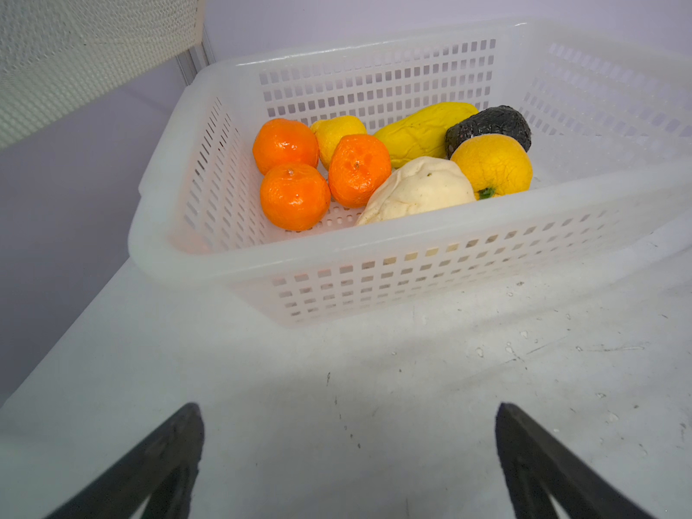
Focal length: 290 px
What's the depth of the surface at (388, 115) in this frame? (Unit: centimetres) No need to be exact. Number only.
32

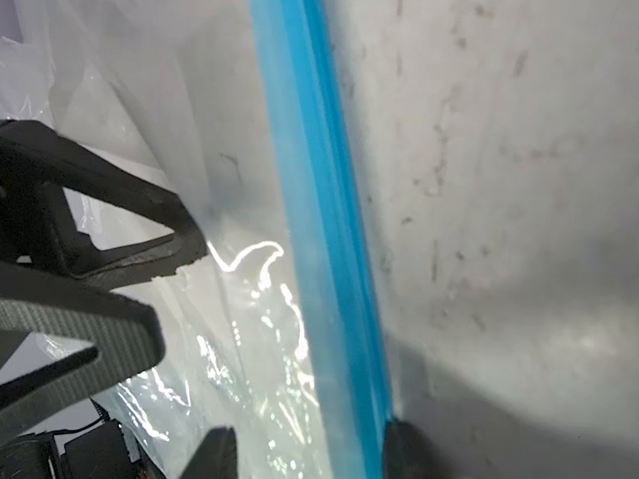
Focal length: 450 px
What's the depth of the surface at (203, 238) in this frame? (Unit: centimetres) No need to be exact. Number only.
15

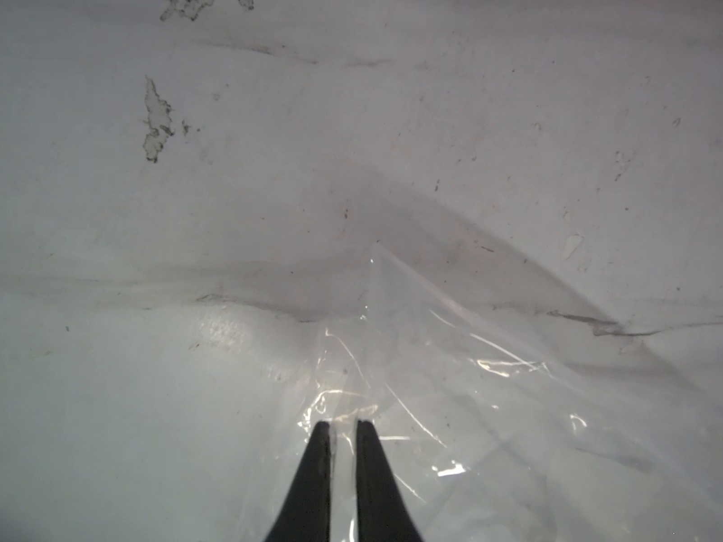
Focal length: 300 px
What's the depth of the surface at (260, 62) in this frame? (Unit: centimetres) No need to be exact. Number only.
11

